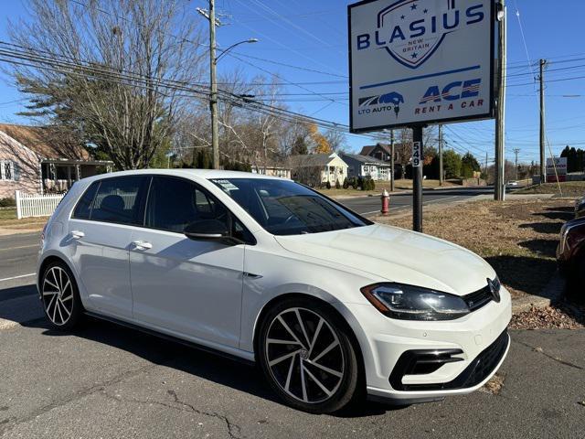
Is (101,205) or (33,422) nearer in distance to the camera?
(33,422)

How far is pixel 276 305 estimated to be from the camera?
343 cm

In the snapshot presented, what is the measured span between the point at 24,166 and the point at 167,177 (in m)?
37.0

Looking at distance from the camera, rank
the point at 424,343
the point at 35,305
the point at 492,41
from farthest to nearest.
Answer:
1. the point at 492,41
2. the point at 35,305
3. the point at 424,343

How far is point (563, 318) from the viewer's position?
5410 mm

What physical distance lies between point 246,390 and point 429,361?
1.46 metres

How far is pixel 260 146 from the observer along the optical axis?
2154 inches

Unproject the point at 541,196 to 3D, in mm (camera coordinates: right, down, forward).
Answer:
(13980, -1308, 28016)

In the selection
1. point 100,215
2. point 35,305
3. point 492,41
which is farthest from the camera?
point 492,41

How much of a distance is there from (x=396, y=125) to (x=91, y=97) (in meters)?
23.4

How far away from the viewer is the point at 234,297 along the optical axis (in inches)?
143

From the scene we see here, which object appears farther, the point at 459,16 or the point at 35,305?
the point at 459,16

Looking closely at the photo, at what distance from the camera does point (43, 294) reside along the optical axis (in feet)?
17.4

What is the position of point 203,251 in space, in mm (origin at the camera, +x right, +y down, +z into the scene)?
(-685, 242, 3834)

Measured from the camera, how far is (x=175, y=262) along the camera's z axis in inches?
157

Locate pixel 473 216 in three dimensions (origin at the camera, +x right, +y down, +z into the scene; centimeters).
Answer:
(551, -10, 1524)

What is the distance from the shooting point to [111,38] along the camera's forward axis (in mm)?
26641

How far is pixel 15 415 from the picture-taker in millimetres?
3402

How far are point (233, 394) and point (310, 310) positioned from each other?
96cm

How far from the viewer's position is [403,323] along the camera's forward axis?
3004 millimetres

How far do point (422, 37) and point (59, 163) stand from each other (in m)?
37.5

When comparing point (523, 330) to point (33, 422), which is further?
point (523, 330)

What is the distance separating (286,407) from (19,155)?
3870 centimetres
